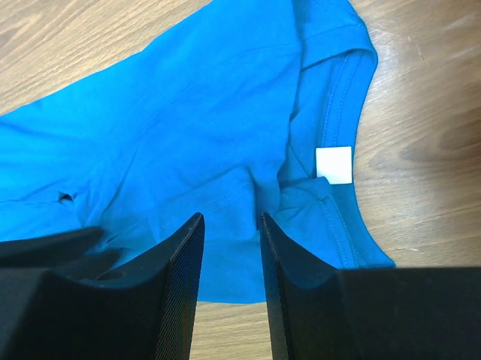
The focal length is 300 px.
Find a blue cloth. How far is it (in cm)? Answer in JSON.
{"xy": [207, 123], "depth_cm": 21.7}
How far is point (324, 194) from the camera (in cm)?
19.5
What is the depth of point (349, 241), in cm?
19.2
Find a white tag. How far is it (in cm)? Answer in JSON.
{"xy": [333, 160], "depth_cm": 20.1}
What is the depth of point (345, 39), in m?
0.179
